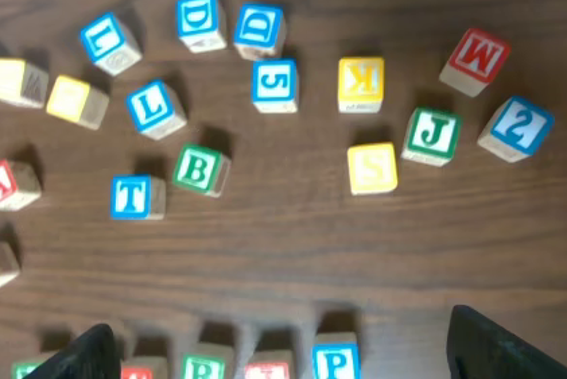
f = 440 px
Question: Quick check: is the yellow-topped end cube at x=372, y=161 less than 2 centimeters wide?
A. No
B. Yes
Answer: A

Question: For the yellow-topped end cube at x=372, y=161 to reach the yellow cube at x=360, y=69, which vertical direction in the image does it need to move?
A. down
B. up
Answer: B

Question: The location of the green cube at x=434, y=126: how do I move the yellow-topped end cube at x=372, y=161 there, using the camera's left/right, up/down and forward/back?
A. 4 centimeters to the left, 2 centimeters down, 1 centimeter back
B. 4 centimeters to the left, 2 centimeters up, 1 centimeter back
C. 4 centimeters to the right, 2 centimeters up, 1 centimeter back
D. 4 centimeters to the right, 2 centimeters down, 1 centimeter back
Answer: C

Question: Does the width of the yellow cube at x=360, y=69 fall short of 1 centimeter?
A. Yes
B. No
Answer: B

